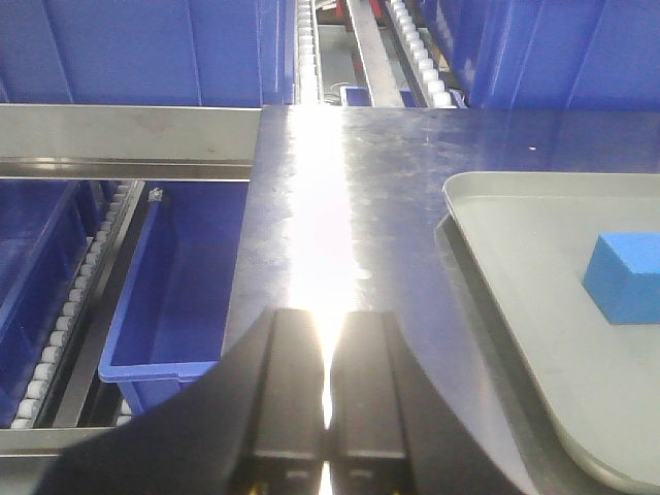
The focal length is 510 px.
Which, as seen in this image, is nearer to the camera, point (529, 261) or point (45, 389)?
point (529, 261)

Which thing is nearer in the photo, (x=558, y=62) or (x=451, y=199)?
(x=451, y=199)

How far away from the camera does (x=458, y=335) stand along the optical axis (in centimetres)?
26.8

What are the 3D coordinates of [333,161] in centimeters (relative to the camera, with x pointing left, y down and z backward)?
(-1.3, -5.6, -44.2)

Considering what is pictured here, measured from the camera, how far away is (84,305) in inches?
41.46

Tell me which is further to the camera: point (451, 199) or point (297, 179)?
point (297, 179)

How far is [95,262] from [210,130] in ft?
2.273

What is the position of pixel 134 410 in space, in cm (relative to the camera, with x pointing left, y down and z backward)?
(28.1, 28.3, -78.8)

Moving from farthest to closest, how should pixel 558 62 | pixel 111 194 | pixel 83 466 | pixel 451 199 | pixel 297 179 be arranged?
pixel 111 194
pixel 558 62
pixel 297 179
pixel 451 199
pixel 83 466

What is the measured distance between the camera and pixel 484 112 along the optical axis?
549mm

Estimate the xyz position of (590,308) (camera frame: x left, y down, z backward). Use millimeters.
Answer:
(-147, 45, -280)

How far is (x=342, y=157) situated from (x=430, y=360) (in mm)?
235

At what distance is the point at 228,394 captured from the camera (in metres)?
0.083

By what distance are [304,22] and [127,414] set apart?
2.290 feet

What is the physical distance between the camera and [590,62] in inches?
21.37

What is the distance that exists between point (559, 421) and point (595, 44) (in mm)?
463

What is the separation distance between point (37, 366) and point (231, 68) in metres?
0.708

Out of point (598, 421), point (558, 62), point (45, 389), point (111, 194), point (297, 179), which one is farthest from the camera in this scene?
point (111, 194)

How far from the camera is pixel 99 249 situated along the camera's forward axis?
1161 millimetres

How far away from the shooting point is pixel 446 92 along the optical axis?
0.664 meters

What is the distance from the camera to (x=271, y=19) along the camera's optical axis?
0.505 m

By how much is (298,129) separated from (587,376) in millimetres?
334

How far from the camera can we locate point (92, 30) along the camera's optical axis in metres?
0.506
